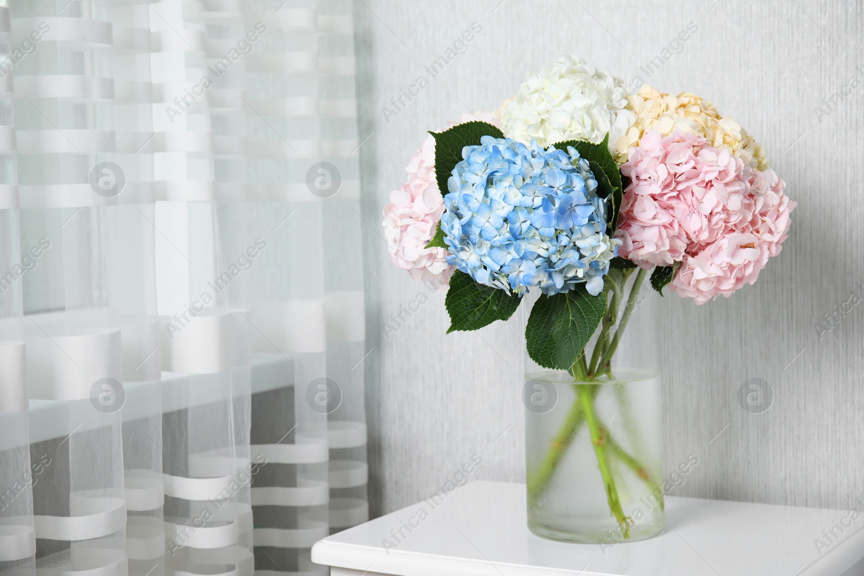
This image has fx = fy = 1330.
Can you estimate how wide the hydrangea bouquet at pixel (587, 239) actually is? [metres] Around 0.40 m
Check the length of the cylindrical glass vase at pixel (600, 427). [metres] Around 0.29 m
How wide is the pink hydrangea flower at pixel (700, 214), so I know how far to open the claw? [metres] Around 0.17 m
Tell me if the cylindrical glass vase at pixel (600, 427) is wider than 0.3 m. Nope
